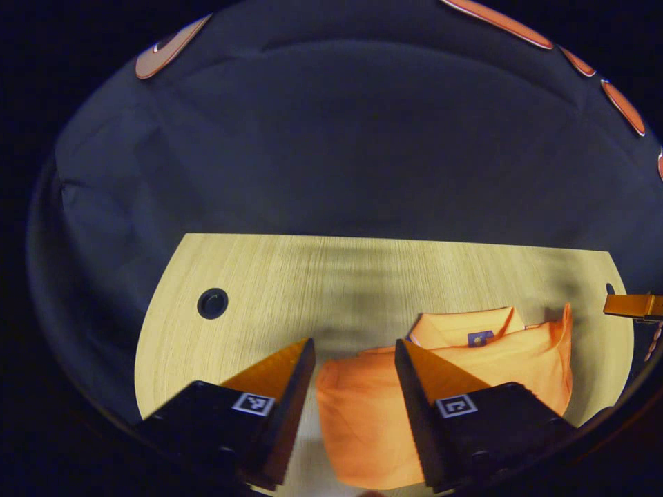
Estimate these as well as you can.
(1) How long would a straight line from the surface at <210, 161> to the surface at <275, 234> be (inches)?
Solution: Approximately 7.2 in
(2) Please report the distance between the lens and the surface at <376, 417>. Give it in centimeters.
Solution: Approximately 16.5 cm
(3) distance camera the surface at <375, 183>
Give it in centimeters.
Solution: Approximately 27.7 cm
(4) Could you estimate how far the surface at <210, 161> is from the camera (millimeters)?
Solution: Approximately 250 mm
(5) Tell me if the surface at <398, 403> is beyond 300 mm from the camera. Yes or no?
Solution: No
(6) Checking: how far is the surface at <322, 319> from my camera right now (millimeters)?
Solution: Approximately 259 mm
